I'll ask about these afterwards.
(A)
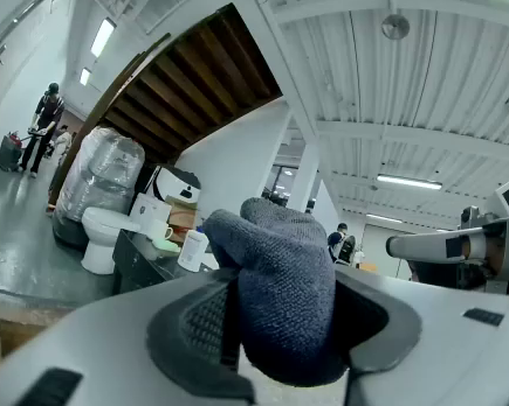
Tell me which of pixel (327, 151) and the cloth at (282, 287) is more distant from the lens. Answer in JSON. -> {"result": "pixel (327, 151)"}
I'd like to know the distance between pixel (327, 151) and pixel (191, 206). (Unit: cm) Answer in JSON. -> {"result_cm": 264}
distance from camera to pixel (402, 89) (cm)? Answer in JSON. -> {"result_cm": 126}
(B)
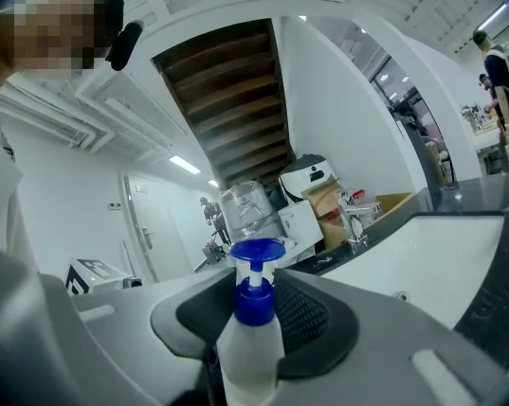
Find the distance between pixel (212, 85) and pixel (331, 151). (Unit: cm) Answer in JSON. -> {"result_cm": 150}
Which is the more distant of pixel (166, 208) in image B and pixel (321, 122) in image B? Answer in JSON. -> {"result": "pixel (166, 208) in image B"}
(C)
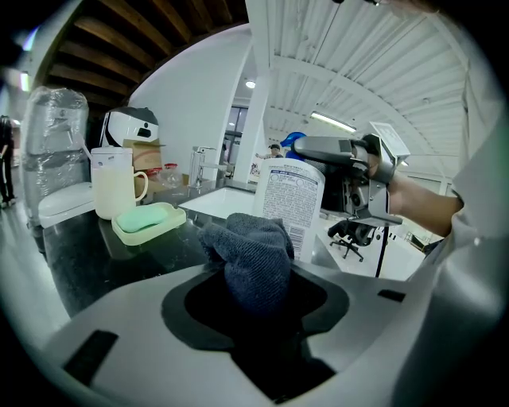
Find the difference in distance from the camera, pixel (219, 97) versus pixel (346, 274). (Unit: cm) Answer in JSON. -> {"result_cm": 87}
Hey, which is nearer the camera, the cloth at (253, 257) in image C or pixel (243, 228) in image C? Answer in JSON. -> {"result": "cloth at (253, 257) in image C"}
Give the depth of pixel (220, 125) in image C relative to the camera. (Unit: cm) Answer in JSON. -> {"result_cm": 102}
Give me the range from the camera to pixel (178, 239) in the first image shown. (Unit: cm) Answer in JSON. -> {"result_cm": 145}
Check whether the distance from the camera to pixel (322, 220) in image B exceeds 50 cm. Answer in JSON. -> {"result": true}
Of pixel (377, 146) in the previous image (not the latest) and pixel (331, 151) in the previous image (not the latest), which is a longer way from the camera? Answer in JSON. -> {"result": "pixel (331, 151) in the previous image (not the latest)"}
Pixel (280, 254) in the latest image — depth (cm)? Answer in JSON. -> {"result_cm": 8}
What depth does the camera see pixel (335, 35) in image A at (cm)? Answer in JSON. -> {"result_cm": 109}
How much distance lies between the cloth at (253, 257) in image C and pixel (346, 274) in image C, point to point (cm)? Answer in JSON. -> {"result_cm": 7}
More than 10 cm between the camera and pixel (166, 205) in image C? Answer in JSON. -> {"result": true}
